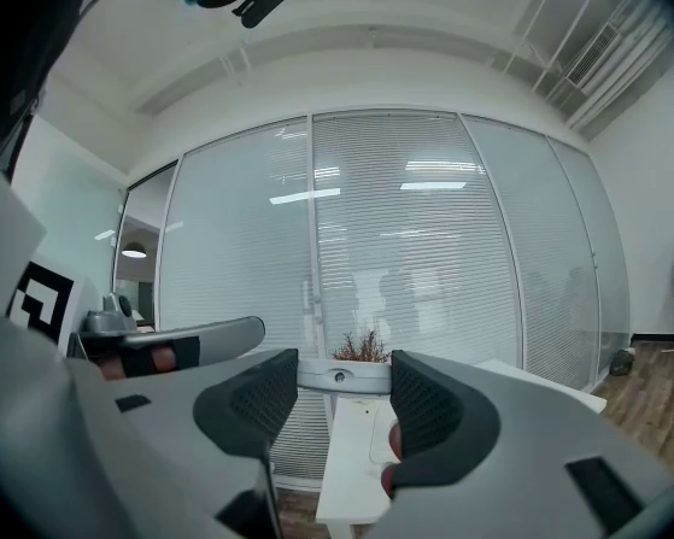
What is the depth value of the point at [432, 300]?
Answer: The point at [432, 300] sits about 31.0 in away.
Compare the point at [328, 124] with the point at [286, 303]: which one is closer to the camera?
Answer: Pretty sure it's the point at [286, 303].
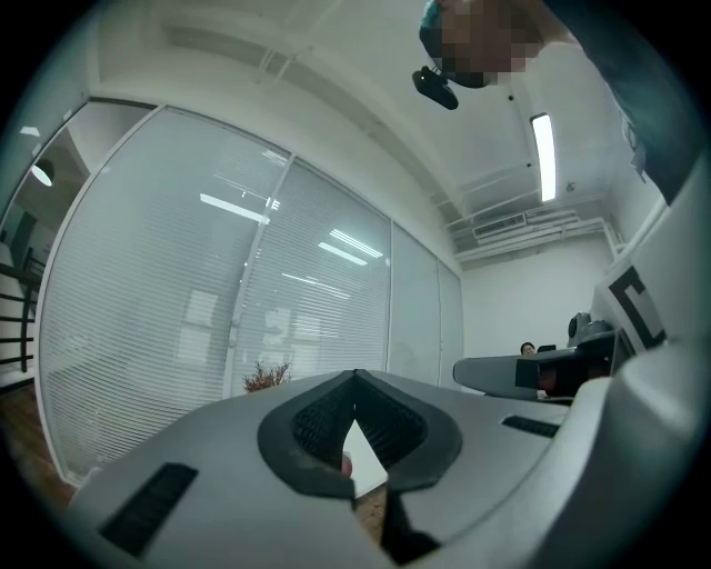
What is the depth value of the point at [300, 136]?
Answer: The point at [300, 136] sits about 43.9 in away.
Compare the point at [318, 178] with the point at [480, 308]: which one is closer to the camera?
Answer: Pretty sure it's the point at [318, 178].
